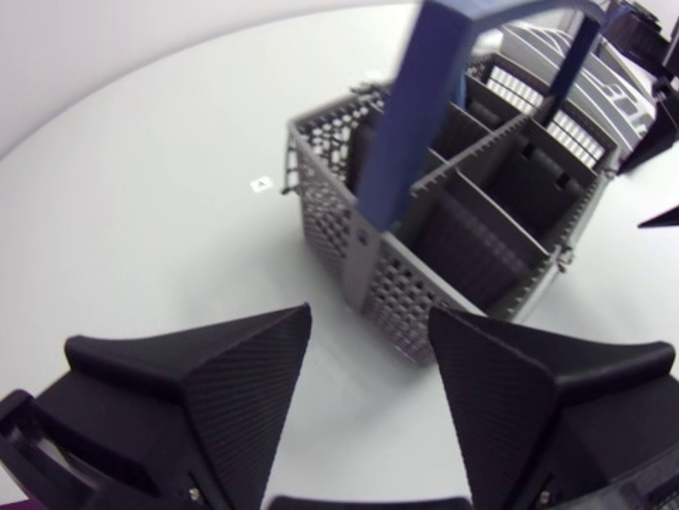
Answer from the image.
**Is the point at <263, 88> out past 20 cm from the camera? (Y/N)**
Y.

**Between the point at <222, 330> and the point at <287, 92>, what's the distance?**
Approx. 36.0 cm.

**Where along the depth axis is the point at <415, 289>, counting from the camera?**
Approx. 15.1 cm.

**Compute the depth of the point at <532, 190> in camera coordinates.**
Approx. 23.3 cm.

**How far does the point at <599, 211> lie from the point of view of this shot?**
Approx. 29.2 cm.

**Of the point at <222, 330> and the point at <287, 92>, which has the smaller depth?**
The point at <222, 330>.

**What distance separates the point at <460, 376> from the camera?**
Approx. 7.8 cm.

